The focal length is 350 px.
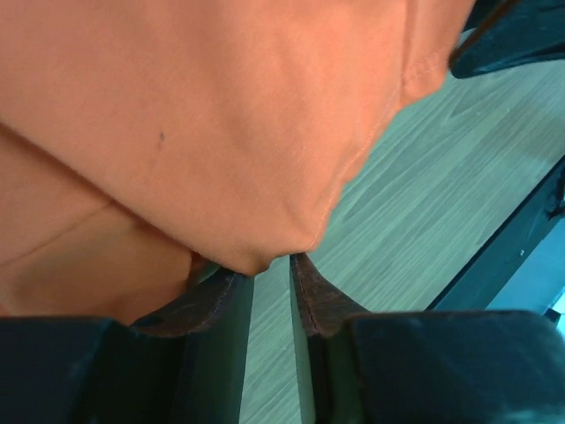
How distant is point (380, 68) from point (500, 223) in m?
0.30

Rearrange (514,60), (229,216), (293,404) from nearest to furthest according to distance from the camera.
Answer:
(229,216), (514,60), (293,404)

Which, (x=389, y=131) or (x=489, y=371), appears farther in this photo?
(x=389, y=131)

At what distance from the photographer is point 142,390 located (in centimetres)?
4.9

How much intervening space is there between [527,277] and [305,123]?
0.56m

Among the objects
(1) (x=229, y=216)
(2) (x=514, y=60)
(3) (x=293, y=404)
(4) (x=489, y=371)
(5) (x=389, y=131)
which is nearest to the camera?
(4) (x=489, y=371)

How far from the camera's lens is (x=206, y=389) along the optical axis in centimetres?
7.1

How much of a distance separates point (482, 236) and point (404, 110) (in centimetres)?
21.5

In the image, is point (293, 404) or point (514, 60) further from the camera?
point (293, 404)

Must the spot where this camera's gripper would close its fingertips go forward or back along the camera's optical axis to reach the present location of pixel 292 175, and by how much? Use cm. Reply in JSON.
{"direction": "back", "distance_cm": 2.7}

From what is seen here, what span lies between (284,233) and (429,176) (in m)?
0.14

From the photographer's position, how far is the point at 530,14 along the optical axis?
127mm

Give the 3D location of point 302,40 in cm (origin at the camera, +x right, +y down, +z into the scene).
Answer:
(0.5, -5.6, 10.8)

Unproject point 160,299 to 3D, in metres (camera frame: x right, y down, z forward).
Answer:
(-0.044, 0.029, 0.121)

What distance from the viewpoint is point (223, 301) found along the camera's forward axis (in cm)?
9.1

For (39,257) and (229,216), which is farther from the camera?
(229,216)

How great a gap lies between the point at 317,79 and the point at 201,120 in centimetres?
4.3

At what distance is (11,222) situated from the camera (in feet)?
0.28

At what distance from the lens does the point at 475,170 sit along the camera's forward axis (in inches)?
10.50

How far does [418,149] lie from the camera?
0.678ft

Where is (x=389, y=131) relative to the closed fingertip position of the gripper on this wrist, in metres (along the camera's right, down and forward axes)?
(0.061, -0.062, 0.033)

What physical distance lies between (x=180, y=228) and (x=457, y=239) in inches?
10.63

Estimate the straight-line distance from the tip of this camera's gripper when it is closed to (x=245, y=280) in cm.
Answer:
2.3

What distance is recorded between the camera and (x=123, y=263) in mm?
107

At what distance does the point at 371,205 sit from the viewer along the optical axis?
20.0cm

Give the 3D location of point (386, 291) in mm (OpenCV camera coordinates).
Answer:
(76, 55, 258)

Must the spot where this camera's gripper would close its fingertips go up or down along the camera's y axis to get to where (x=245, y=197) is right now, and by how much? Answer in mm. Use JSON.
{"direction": "up", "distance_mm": 23}
